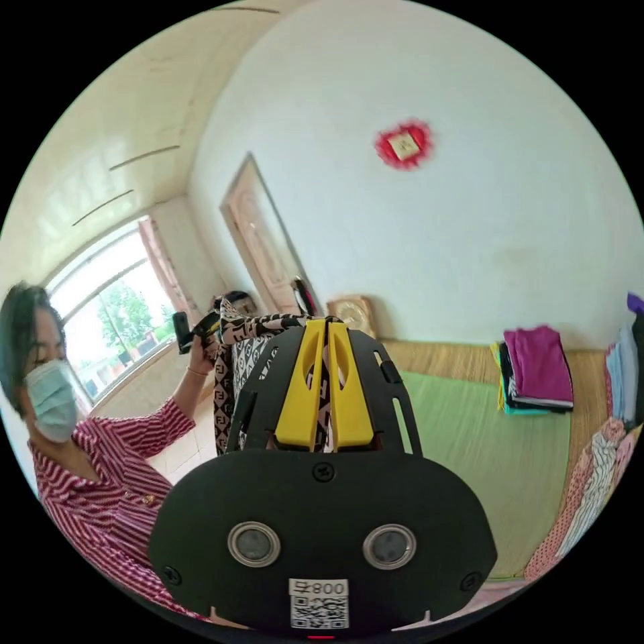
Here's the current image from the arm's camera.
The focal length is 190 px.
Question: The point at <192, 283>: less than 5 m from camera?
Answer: yes

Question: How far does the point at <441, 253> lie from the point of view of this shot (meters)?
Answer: Depth: 0.80 m.

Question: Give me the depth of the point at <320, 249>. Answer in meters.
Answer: The camera is 1.34 m from the point at <320, 249>.

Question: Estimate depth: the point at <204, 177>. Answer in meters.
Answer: The depth is 1.79 m.

